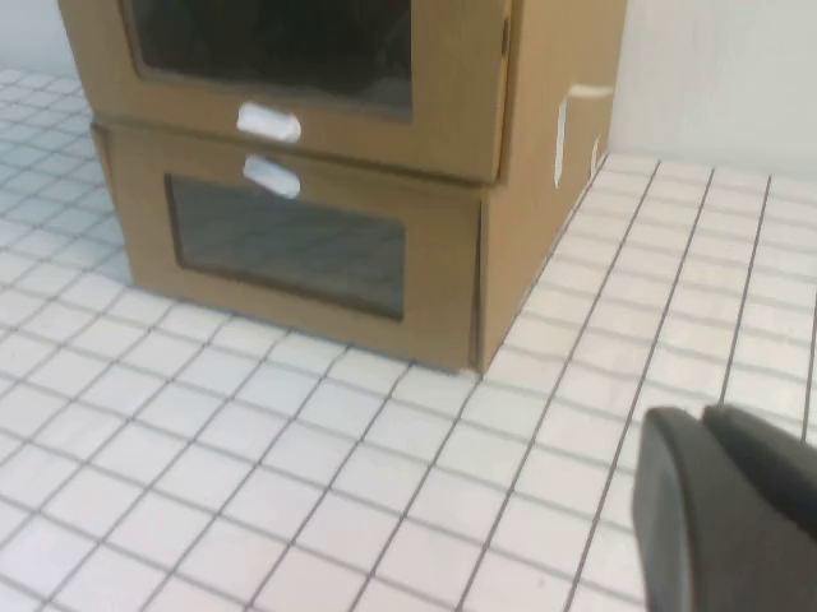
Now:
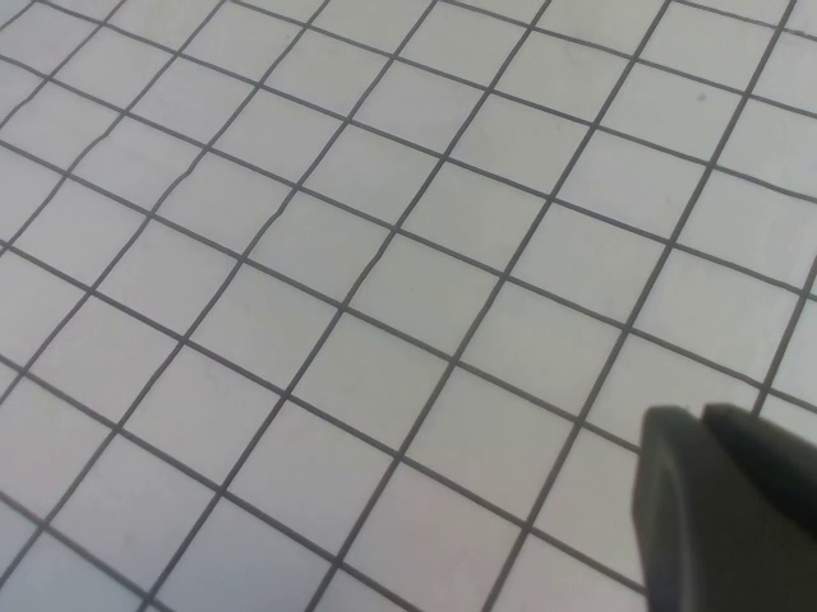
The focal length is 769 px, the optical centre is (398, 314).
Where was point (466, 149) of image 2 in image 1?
out of view
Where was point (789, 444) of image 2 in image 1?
on the gripper
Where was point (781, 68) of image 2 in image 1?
[608, 539]
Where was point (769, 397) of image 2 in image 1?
out of view
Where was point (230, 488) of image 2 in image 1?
out of view
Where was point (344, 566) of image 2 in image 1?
out of view
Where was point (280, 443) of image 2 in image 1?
out of view
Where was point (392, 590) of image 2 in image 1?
out of view
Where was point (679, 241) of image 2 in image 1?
out of view
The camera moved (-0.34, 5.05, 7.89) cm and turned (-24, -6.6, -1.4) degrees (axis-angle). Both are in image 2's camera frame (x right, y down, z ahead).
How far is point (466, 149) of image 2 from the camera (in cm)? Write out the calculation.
In image 1: out of view, so can't triangulate
Depth: about 32.0 cm
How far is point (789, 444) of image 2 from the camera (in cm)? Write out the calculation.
In image 1: it moves with the camera, so can't triangulate
Depth: about 9.4 cm
